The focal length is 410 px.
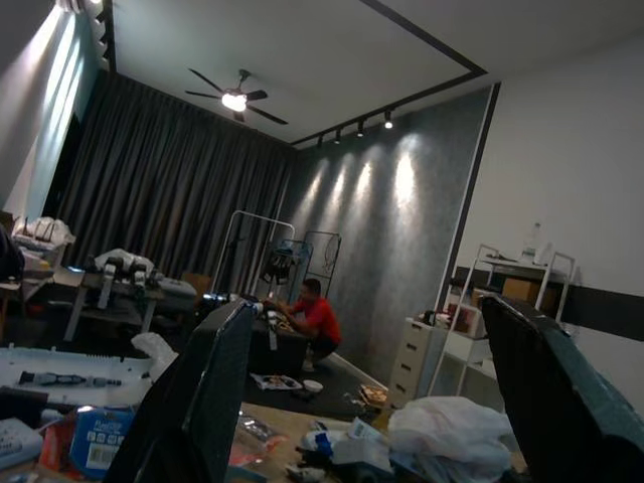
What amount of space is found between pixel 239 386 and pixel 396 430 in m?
0.60

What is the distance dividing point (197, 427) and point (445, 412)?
2.225ft

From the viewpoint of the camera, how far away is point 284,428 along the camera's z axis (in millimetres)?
699

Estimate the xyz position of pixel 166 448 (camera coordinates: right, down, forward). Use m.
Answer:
(-0.026, 0.033, 0.064)

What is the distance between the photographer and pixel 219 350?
0.267 feet

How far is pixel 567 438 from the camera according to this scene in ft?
0.23

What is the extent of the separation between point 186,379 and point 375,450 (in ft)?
2.01

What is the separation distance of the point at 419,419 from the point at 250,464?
0.879ft

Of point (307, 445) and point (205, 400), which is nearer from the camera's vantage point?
point (205, 400)

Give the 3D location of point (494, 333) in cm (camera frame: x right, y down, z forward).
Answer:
(4.0, 2.2, 9.9)

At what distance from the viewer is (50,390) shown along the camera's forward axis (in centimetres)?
63.2

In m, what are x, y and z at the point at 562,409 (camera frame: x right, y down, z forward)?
(0.041, 0.029, 0.071)

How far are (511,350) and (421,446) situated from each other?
0.60 m

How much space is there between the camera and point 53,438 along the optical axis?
0.44 m

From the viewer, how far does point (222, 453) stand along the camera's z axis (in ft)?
0.26

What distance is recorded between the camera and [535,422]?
80 mm

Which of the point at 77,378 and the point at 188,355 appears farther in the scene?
the point at 77,378

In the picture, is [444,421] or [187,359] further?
[444,421]

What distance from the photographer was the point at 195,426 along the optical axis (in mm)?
67

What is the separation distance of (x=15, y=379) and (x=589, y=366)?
0.80 meters

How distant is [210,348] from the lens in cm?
7.9
